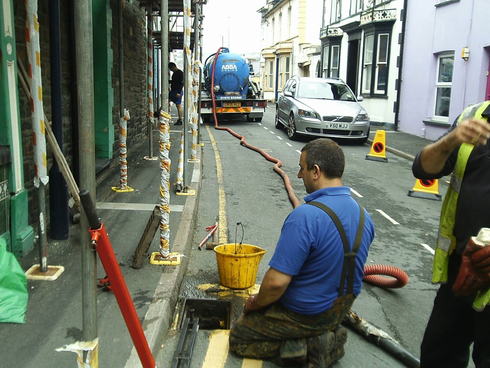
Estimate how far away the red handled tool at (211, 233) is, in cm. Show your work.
Opposite edges: (217, 223), (198, 247)
Real span across the view ≈ 37.9 cm
Span in pixels = sqrt((217 - 198)^2 + (247 - 223)^2) = 31 px
Focal length ≈ 500 px
Depth = focal length * real span / span in pixels = 500 * 37.9 / 31 = 611.3 cm
